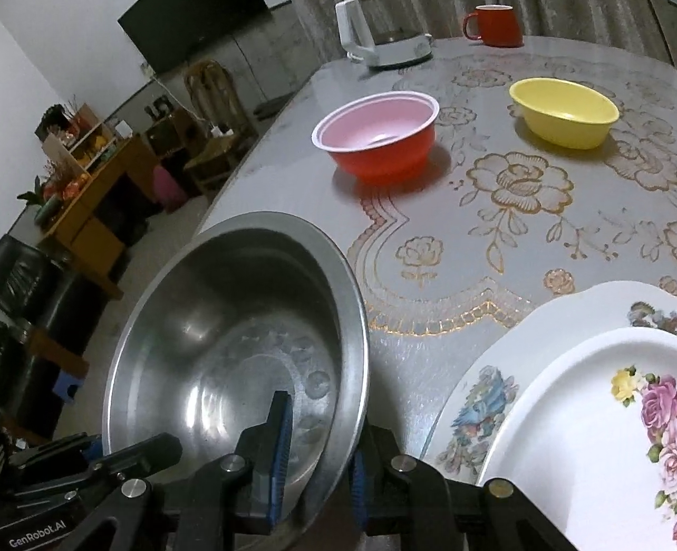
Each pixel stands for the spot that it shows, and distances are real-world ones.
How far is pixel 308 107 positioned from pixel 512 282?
17.54 inches

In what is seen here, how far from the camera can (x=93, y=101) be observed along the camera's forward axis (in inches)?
76.68

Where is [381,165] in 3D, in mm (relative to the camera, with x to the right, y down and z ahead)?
(34, -86, 243)

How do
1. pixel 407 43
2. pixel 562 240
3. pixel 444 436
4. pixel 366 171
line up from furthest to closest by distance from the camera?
pixel 407 43, pixel 366 171, pixel 562 240, pixel 444 436

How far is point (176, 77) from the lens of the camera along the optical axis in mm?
1779

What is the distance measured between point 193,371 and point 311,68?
199.8 cm

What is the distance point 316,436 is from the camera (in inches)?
5.37

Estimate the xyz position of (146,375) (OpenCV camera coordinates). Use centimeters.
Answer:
(-11.9, 5.9, 16.8)

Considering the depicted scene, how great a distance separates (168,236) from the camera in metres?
2.178

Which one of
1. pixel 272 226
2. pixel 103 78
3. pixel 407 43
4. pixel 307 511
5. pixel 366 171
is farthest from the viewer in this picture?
pixel 103 78

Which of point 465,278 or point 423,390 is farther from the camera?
point 465,278

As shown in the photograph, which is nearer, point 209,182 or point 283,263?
point 283,263

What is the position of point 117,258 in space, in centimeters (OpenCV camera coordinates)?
(-179.4, -19.0, 221.6)

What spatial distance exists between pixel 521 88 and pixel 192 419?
1.323ft

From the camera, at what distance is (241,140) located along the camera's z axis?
6.178 ft

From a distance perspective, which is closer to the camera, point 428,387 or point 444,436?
point 444,436

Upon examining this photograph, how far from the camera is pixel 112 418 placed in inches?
5.68

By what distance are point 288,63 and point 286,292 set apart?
2028mm

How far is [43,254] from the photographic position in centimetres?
168.6

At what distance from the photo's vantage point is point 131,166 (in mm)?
2166

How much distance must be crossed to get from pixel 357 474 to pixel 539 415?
3.11 inches

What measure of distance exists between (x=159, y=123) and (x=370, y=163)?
2.480m

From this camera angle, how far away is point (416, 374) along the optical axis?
0.547ft
